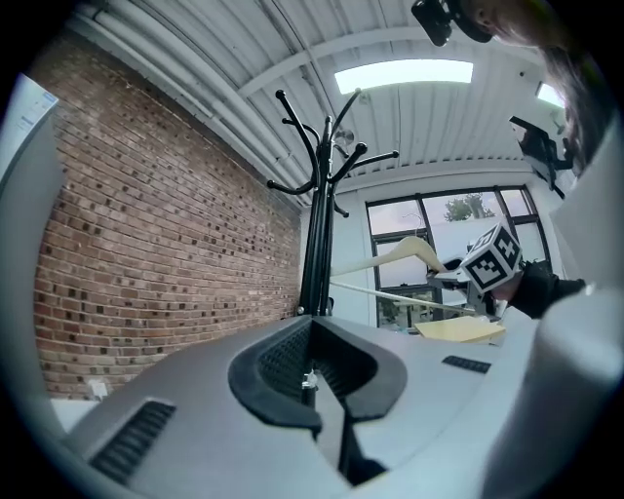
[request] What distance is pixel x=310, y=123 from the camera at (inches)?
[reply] About 54.5in.
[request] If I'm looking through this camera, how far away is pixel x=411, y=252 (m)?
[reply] About 0.295m.
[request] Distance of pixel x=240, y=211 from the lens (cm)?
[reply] About 137.9cm.
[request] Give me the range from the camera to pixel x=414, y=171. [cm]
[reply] About 188.3cm.
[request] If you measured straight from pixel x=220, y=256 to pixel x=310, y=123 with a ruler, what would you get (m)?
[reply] About 1.707m.
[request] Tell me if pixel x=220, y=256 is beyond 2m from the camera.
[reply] No.
